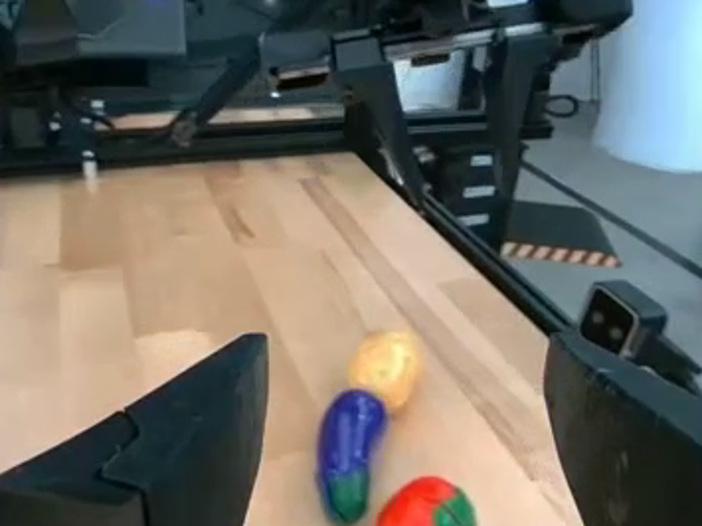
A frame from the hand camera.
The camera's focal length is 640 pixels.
Query: Range to the point at (256, 497)?
Result: Maybe 32.7cm.
Query: Where along the depth axis is the point at (465, 204), counting from the camera?
Result: Looks like 85.8cm.
Query: camera to the point at (501, 147) distance pls
Result: Depth: 33.4cm.
Query: How much more distant than the point at (513, 313) is the point at (188, 56)?
Result: Estimated 42.3cm.
